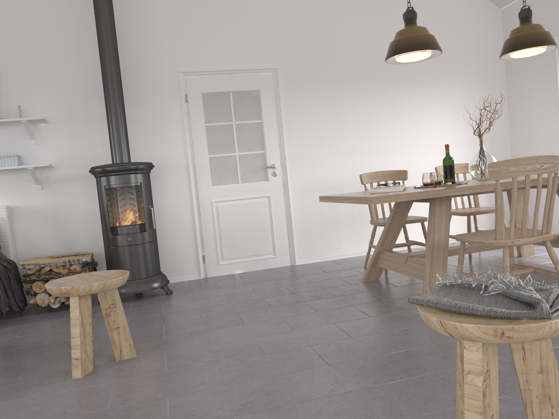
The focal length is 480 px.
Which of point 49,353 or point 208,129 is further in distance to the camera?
point 208,129

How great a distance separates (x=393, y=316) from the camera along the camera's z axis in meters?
3.00

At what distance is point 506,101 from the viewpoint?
5685 mm

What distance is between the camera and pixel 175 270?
4.82 metres

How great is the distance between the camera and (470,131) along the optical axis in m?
5.58

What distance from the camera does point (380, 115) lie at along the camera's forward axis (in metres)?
5.30

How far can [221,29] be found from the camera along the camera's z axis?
15.9 feet

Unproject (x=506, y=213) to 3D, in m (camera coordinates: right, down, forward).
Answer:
(2.70, 0.04, 5.74)

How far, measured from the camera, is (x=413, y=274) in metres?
3.41

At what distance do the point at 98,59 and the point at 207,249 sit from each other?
6.87 feet

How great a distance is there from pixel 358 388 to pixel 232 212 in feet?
10.2

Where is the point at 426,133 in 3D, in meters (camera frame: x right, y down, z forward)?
(1.65, -0.86, 5.45)

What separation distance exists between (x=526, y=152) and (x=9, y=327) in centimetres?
539

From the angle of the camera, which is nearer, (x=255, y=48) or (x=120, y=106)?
(x=120, y=106)

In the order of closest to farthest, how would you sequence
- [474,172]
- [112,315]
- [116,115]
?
[112,315] → [474,172] → [116,115]

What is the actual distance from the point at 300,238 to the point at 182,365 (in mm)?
2757

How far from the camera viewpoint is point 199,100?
4.83 m

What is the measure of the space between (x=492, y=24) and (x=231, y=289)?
14.0 feet

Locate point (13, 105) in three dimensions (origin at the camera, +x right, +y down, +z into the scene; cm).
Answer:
(-242, -95, 441)

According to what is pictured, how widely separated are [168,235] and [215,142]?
3.43 ft

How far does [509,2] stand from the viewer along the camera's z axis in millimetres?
5459

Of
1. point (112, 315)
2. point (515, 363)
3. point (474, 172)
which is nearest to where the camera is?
point (515, 363)

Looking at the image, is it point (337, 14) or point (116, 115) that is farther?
point (337, 14)
